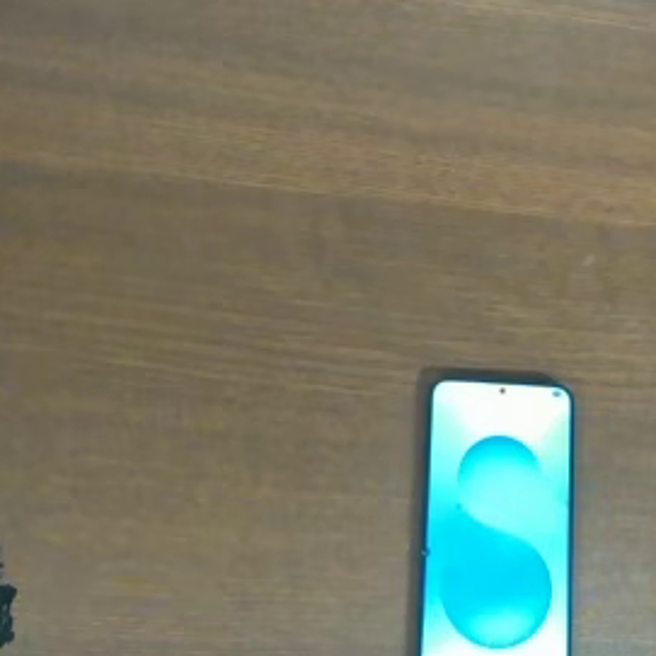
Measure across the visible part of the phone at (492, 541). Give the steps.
Physical size ≈ 7.5 cm
Edges: (425, 540), (572, 543)
Size in the image = √((572 − 425)² + (543 − 540)²) = 147 px
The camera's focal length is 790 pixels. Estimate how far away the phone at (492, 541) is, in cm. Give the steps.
Depth = focal length × physical size / size in the image = 790 × 7.5 / 147 = 40.3 cm
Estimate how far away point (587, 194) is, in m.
0.44
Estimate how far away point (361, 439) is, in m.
0.40
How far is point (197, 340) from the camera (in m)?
0.40
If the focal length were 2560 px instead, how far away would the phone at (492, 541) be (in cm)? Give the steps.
Depth = focal length × physical size / size in the image = 2560 × 7.5 / 147 = 130.6 cm
